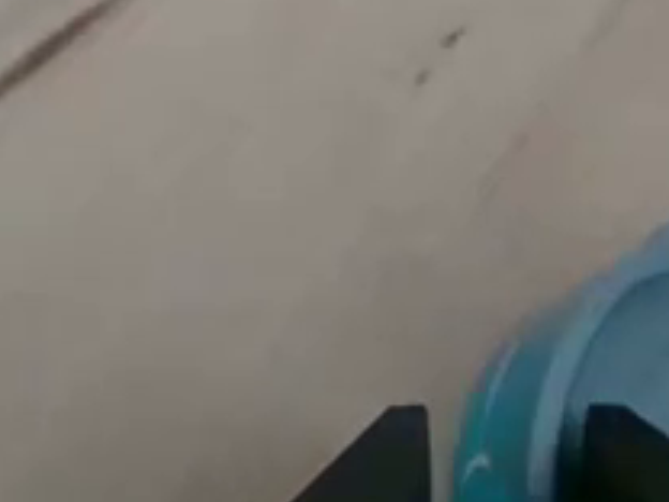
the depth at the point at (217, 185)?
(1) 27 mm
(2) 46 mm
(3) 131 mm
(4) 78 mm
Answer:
3
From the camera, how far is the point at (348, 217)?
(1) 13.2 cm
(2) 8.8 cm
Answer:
1
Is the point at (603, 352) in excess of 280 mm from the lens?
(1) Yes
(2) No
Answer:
2
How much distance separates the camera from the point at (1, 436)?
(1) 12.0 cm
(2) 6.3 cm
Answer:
1
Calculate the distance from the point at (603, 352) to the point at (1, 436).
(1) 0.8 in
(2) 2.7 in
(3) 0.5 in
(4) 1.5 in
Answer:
2
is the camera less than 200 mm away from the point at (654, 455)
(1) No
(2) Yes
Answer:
2
